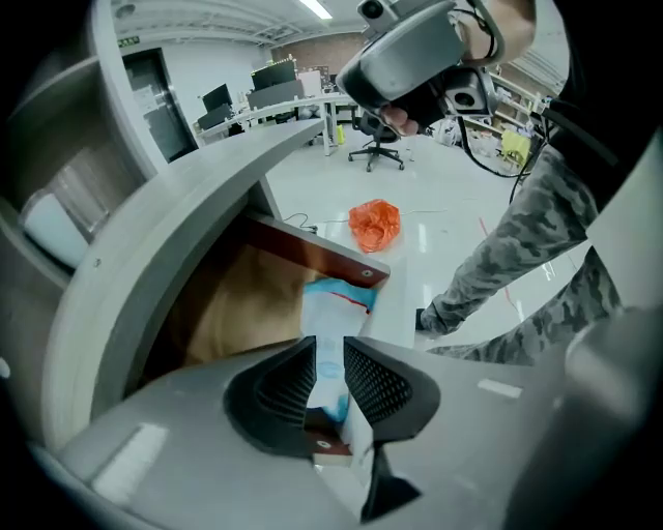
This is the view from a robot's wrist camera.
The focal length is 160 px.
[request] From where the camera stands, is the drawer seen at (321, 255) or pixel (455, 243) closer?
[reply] The drawer seen at (321, 255)
